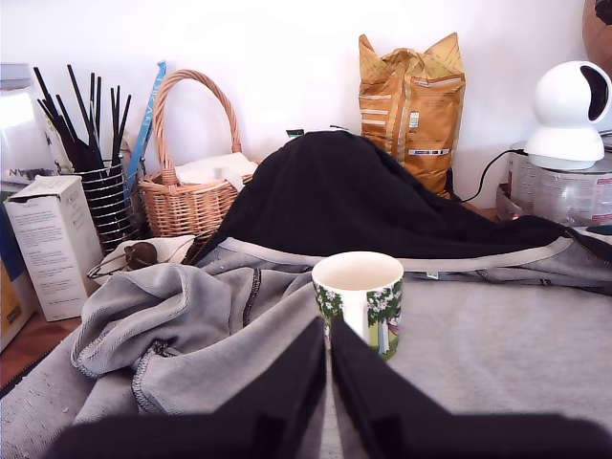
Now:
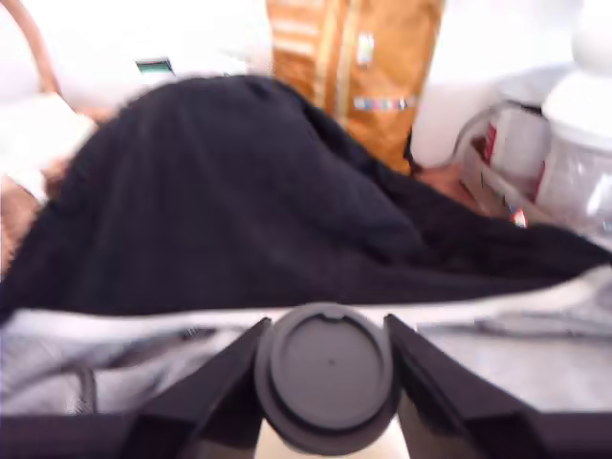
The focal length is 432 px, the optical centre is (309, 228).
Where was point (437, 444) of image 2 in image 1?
on the gripper
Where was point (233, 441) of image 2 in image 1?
on the gripper
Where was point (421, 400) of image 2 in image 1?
on the gripper
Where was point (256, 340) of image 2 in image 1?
on the gripper
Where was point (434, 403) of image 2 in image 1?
on the gripper
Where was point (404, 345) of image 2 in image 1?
on the gripper
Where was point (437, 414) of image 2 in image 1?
on the gripper
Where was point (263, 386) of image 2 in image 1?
on the gripper
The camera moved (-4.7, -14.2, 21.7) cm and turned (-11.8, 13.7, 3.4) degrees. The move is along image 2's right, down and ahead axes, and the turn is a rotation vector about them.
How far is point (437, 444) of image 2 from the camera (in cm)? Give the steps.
In image 1: it moves with the camera, so can't triangulate
Estimated depth ≈ 8.7 cm
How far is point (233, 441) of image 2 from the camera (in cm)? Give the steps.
In image 1: it moves with the camera, so can't triangulate
Estimated depth ≈ 9.4 cm
